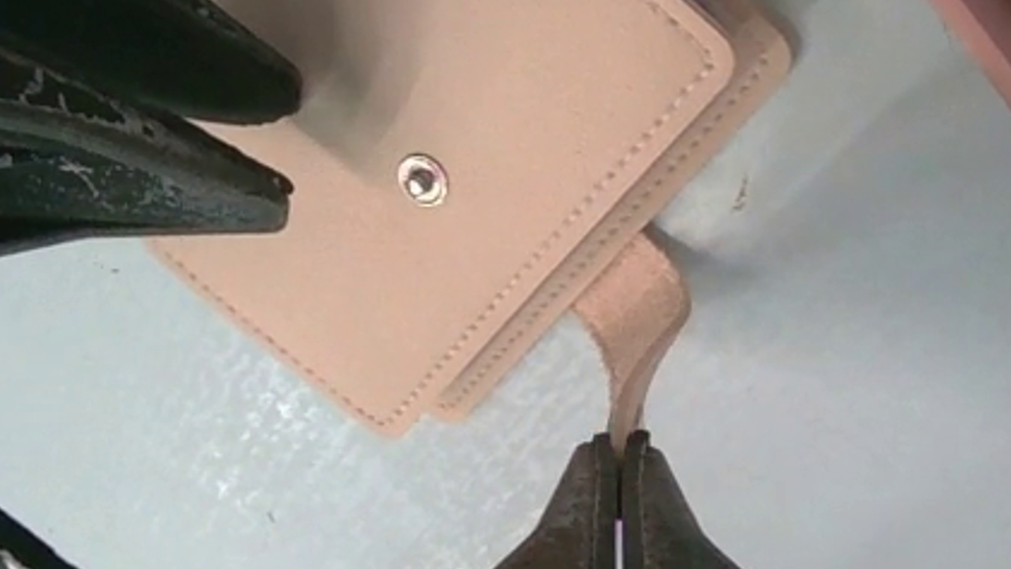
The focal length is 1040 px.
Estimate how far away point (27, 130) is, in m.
0.12
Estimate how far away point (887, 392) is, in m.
0.18
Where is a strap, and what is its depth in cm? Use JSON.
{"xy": [632, 308], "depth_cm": 17.6}
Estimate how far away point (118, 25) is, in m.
0.14
